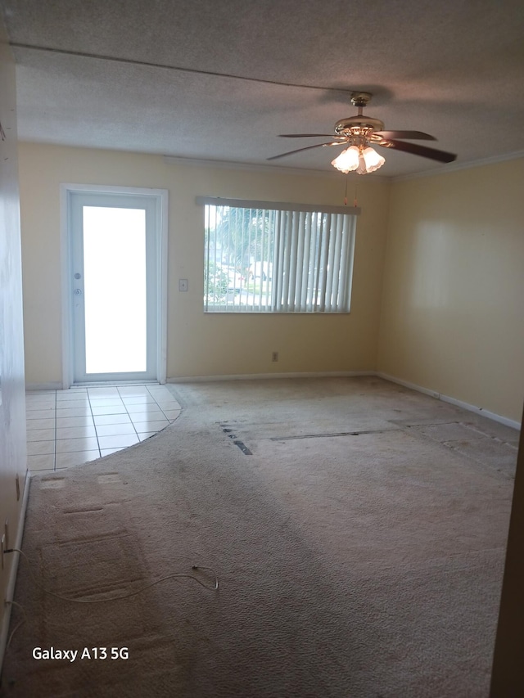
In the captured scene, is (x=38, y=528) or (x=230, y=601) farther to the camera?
(x=38, y=528)

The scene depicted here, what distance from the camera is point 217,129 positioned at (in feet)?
13.2

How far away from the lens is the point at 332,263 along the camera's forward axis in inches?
242

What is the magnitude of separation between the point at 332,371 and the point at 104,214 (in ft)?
10.7

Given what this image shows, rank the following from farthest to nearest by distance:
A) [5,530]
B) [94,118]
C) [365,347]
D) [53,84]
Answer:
1. [365,347]
2. [94,118]
3. [53,84]
4. [5,530]

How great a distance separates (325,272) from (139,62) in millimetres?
3752

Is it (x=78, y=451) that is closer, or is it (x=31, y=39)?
(x=31, y=39)

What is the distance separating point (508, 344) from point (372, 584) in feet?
10.2

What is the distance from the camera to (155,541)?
2.52 m

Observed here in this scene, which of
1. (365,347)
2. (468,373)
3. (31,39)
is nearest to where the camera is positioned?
(31,39)

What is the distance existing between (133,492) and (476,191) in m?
4.17

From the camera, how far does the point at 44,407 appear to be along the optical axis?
464cm

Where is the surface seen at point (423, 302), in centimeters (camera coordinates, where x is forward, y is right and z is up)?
(567, 182, 52)

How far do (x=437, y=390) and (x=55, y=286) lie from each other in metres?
4.17

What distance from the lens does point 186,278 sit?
18.3 feet

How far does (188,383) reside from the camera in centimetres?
573

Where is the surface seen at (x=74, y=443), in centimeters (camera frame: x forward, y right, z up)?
(377, -140, -71)

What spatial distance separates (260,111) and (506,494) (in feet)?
9.85

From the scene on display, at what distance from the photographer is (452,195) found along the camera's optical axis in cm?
522

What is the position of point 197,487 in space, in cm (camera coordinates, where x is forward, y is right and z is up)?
(313, -40, -86)

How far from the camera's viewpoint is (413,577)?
91.3 inches

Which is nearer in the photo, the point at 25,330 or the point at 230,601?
the point at 230,601

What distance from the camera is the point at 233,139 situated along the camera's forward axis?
14.3 feet
